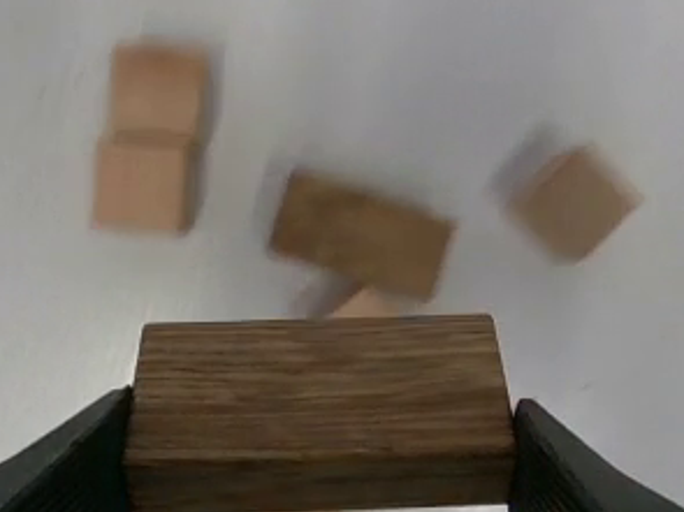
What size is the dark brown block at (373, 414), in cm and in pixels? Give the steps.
Real span ≈ 5.9 cm
Endpoints: (132, 421), (512, 410)
Span in pixels = sqrt((512 - 132)^2 + (421 - 410)^2) = 380 px
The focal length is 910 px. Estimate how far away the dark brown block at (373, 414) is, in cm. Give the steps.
Depth = focal length * real span / span in pixels = 910 * 5.9 / 380 = 14.1 cm
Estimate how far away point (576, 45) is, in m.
0.34
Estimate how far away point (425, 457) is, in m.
0.14
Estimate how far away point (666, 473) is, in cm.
35.1
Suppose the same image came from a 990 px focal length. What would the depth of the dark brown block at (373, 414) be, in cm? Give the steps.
Depth = focal length * real span / span in pixels = 990 * 5.9 / 380 = 15.4 cm
